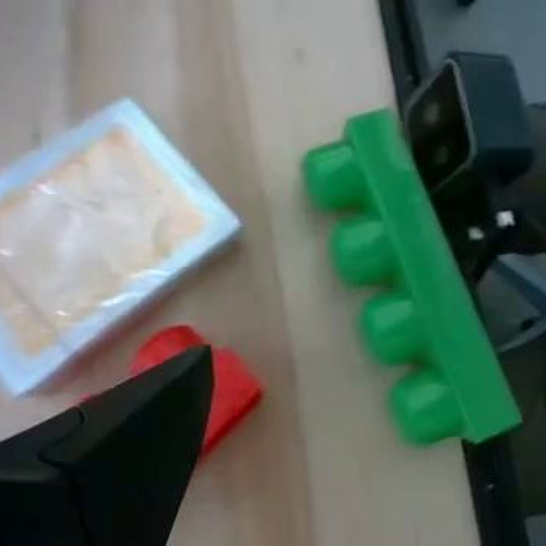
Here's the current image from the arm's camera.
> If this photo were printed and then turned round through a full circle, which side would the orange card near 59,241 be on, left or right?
left
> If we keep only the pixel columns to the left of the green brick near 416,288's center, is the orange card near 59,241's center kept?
yes
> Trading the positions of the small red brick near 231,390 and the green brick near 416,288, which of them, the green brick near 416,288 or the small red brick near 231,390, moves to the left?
the green brick
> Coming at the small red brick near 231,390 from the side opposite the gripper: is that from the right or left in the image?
left
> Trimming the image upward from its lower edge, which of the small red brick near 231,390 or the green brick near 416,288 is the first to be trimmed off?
the small red brick
